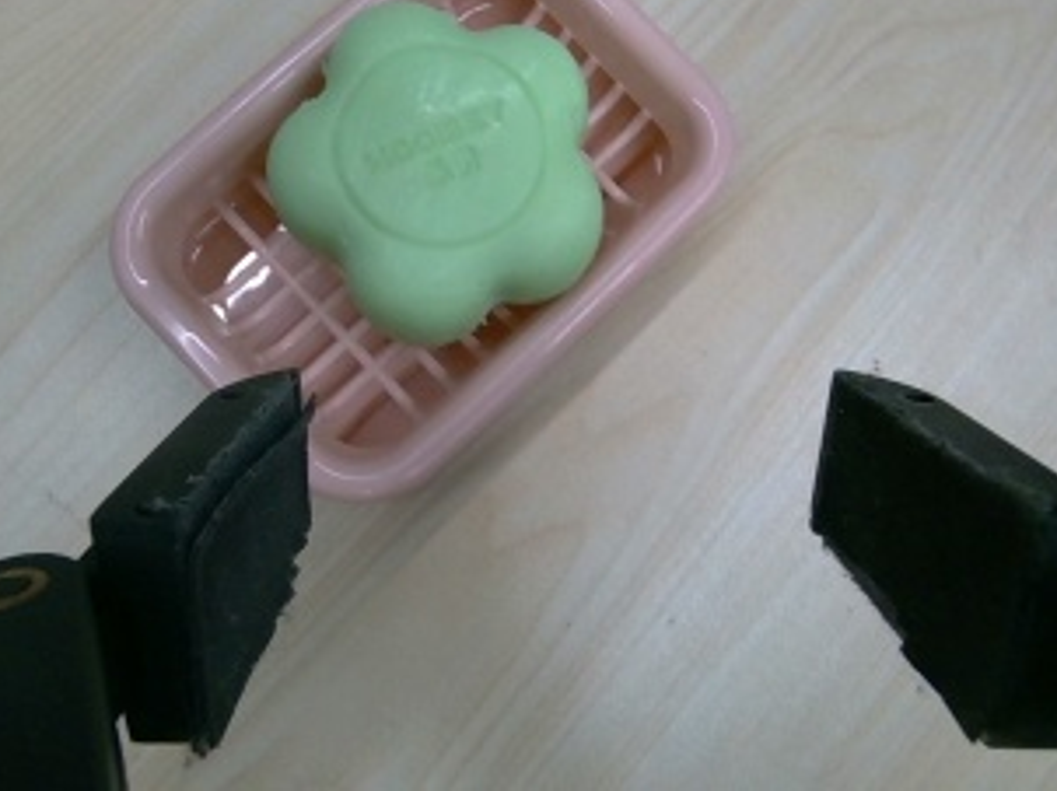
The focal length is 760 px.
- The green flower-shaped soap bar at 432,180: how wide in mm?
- 58 mm
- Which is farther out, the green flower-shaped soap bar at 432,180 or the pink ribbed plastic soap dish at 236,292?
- The pink ribbed plastic soap dish
